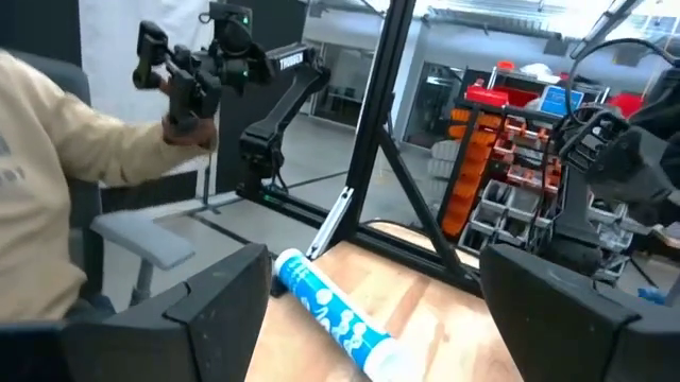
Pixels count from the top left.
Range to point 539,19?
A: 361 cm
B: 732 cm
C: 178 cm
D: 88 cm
A
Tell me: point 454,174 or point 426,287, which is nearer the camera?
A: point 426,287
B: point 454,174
A
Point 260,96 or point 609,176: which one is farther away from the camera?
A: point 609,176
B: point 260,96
B
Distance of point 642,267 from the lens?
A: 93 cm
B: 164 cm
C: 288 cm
C
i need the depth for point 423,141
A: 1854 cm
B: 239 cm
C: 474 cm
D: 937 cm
C
